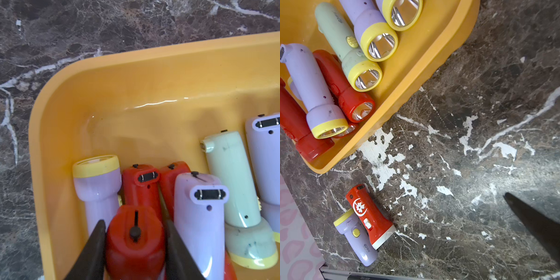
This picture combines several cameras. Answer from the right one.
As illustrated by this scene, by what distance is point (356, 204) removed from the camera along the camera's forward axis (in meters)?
0.284

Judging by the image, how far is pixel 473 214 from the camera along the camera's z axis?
0.200 metres

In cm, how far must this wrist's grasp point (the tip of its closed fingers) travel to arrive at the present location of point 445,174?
12.2

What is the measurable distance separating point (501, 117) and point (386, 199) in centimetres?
22.1

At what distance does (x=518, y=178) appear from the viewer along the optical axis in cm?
16.3

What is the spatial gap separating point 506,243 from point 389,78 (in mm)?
240

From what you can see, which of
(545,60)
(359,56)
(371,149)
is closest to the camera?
(545,60)

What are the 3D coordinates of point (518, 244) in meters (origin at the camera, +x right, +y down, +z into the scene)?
(0.051, 0.051, 0.078)

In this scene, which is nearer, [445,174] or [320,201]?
[445,174]

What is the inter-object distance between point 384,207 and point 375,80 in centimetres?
19.9

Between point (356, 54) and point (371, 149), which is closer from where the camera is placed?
point (356, 54)

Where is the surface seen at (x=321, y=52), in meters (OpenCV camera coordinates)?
(-0.137, -0.113, 0.228)

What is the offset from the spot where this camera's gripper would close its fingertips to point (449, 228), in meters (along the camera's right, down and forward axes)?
(0.035, 0.067, 0.127)

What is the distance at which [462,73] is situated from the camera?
7.06 inches

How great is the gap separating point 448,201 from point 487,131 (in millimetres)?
105

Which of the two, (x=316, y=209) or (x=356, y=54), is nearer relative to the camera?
(x=356, y=54)

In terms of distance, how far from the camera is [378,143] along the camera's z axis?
10.68 inches

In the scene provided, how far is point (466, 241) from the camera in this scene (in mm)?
211

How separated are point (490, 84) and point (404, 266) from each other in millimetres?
303

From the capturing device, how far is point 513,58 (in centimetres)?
14.9

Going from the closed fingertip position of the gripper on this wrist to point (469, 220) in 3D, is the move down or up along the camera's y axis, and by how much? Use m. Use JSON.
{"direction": "down", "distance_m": 0.050}

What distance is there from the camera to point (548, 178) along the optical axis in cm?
14.7

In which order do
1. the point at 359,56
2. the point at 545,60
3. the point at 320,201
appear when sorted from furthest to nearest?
the point at 320,201
the point at 359,56
the point at 545,60

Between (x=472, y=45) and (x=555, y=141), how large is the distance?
4.88 inches

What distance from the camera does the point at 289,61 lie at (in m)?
0.211

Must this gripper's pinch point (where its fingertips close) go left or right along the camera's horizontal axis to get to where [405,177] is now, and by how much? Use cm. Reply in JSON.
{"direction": "left", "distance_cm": 2.9}

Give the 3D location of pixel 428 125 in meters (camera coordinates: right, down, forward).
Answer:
(0.013, -0.019, 0.214)
